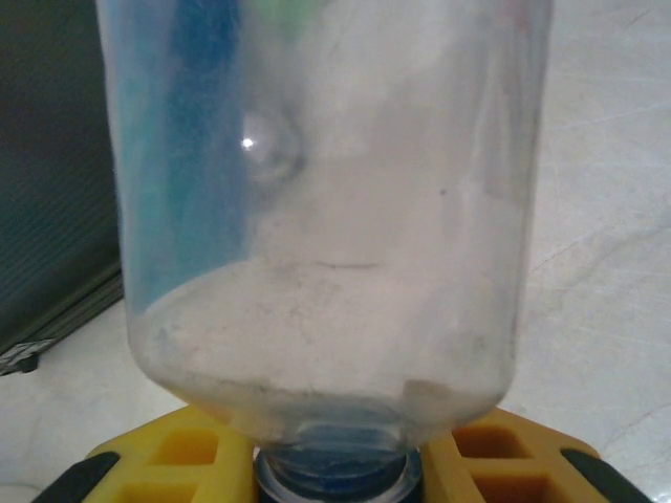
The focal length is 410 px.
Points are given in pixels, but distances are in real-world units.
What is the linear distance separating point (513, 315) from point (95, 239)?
212 millimetres

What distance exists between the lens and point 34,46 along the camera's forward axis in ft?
0.762

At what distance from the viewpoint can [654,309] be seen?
176 millimetres

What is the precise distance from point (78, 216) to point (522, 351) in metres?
0.235

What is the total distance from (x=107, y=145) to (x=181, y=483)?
0.200m

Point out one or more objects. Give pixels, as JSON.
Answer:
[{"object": "held clear bottle", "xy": [324, 210]}]

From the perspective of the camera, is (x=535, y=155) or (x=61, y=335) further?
(x=61, y=335)

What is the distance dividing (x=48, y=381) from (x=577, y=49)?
1.334 ft

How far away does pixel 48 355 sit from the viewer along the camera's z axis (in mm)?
317

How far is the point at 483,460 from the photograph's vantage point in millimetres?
59

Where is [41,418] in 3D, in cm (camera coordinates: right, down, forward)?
(-22.6, 13.0, 31.9)

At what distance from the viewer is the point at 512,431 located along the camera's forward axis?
67 mm

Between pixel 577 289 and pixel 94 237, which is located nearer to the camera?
pixel 577 289

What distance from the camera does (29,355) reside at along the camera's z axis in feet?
0.935

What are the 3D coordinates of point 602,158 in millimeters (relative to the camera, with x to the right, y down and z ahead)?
(123, -43, 185)

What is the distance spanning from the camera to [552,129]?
0.192 metres

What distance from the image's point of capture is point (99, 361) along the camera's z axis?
29.7cm

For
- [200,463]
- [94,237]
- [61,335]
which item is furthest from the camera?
[61,335]
